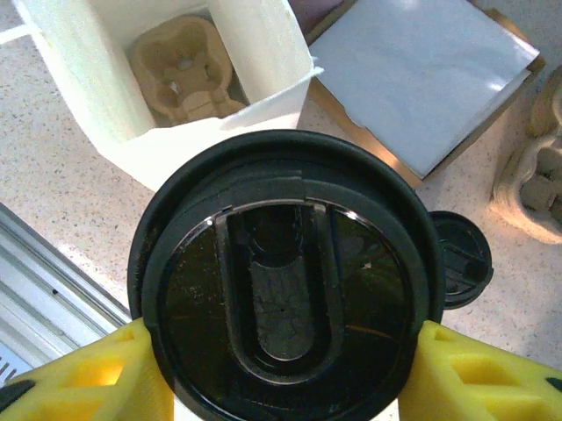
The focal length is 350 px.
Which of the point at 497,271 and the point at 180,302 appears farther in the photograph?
the point at 497,271

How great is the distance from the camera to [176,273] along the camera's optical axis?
8.0cm

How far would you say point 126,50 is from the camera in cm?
39.1

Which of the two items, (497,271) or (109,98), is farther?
(497,271)

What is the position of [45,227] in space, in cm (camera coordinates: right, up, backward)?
(-28.0, -1.6, -40.2)

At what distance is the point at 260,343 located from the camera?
8.4cm

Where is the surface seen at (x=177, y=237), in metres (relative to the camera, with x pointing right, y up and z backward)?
(-0.023, -0.005, -0.077)

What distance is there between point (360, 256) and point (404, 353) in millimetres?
27

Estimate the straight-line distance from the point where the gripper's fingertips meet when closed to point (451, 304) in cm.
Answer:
25.4

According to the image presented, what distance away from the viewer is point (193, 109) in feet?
1.238

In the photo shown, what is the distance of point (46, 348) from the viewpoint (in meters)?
0.387

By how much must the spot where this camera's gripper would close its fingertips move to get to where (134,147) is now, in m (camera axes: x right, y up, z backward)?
(-0.069, 0.065, -0.065)

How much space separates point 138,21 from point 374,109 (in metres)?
0.280

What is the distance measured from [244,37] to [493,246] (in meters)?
0.377

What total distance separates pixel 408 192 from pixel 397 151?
1.100 feet

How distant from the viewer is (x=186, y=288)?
0.265ft

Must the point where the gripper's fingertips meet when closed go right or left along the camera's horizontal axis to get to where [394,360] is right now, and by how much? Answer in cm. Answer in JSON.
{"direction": "right", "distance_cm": 2.7}

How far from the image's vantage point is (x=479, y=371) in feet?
0.234

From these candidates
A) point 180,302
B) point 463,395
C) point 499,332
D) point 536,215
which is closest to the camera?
point 463,395

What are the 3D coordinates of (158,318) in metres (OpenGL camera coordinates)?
(-0.029, -0.025, -0.081)

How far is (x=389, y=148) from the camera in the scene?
15.72 inches

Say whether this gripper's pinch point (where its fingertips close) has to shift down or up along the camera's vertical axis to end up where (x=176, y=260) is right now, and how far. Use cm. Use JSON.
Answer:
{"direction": "up", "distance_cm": 2.4}

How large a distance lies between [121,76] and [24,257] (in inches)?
9.69

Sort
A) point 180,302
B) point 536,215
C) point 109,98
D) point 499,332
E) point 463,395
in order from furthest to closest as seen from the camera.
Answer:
point 499,332 > point 536,215 > point 109,98 > point 180,302 > point 463,395

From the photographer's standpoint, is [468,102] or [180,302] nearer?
[180,302]

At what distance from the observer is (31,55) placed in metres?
0.424

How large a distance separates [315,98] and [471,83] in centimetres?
18.2
